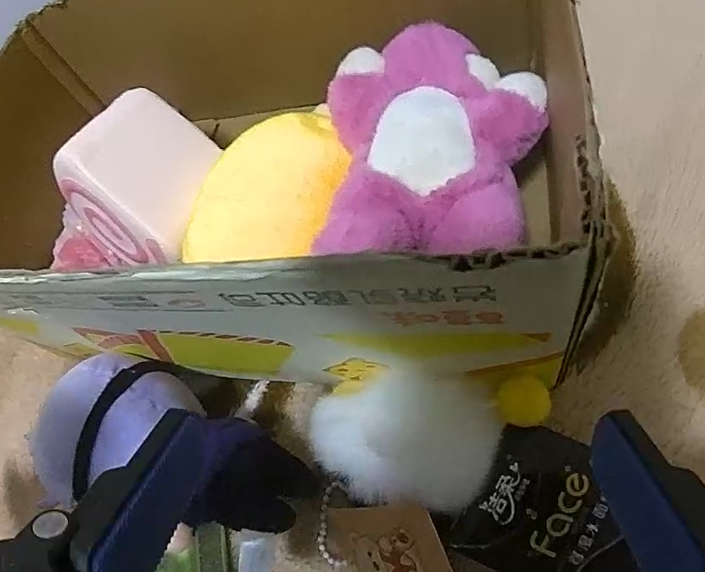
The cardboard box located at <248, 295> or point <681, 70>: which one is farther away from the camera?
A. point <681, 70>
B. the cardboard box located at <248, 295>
A.
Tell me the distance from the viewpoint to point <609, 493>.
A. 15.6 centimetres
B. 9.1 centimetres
B.
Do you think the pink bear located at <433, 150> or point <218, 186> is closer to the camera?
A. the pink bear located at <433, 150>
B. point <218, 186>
A.
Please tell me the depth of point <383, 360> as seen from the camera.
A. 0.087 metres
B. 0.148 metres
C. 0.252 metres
B.
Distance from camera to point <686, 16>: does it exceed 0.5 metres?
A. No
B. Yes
A.
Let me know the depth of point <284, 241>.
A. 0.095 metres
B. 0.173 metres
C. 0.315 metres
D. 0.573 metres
B.
